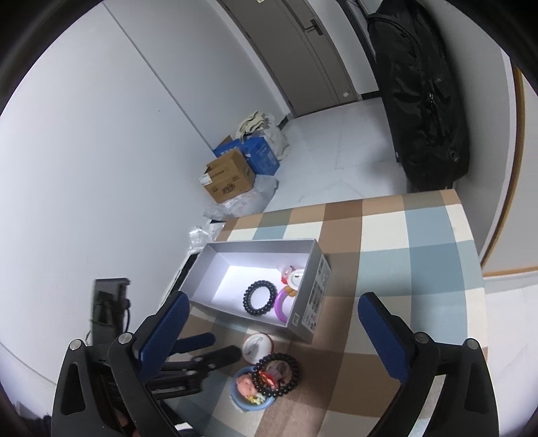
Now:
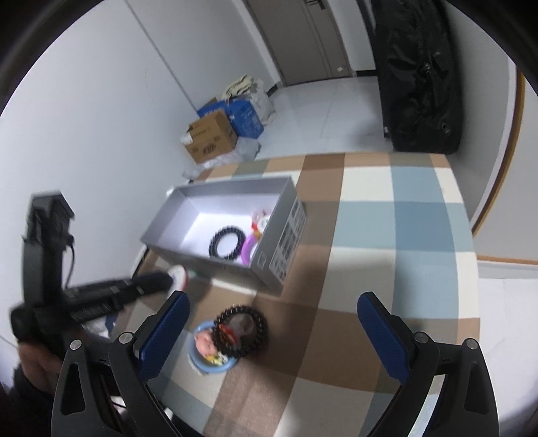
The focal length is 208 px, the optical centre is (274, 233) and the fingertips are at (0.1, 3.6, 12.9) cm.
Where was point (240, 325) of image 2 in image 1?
[277, 370]
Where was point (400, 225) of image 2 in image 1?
[416, 271]
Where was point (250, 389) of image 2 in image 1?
[286, 422]
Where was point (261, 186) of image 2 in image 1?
[288, 246]
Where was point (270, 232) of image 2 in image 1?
[301, 293]
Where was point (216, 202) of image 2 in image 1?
[246, 257]
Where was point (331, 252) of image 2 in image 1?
[354, 302]
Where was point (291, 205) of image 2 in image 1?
[318, 264]
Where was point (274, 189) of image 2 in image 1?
[301, 249]
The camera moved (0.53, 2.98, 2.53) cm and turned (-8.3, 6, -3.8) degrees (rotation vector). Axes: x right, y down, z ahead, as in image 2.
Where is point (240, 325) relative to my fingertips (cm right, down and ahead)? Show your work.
In image 1: (277, 370)
Lens distortion: too large to triangulate
Estimated depth ~ 18.1 cm
Right of the camera ~ -3.2 cm
Down from the camera ~ 8.7 cm
Offset = (right, down, depth) - fingertips = (-3.2, 8.7, 18.1) - (0.1, 3.6, 12.9) = (-3.3, 5.1, 5.2) cm
Between the fingers? no
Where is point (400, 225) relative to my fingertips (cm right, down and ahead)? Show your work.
In image 1: (416, 271)
Lens distortion: too large to triangulate
Estimated depth ~ 17.9 cm
Right of the camera ~ 12.6 cm
Down from the camera ~ -0.8 cm
Offset = (right, down, depth) - fingertips = (12.6, -0.8, 17.9) - (0.1, 3.6, 12.9) = (12.5, -4.4, 5.0) cm
Between the fingers? no
